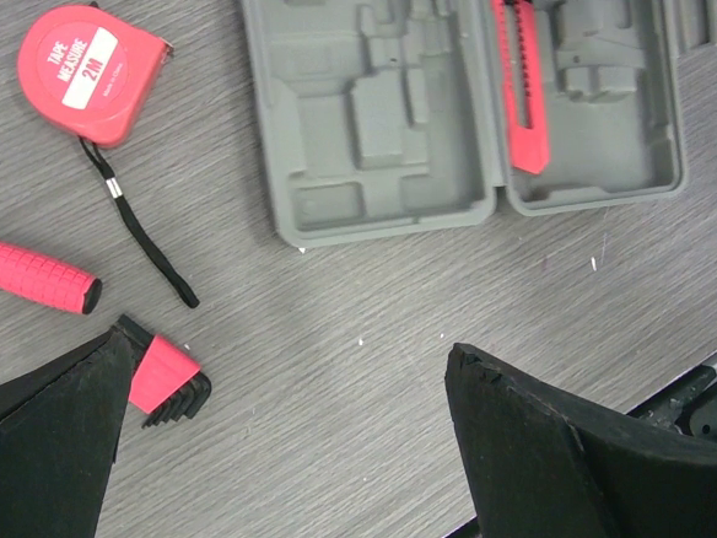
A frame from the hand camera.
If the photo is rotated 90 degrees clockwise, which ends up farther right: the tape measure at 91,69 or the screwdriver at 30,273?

the tape measure

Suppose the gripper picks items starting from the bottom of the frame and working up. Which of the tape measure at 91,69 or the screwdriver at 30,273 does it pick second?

the tape measure

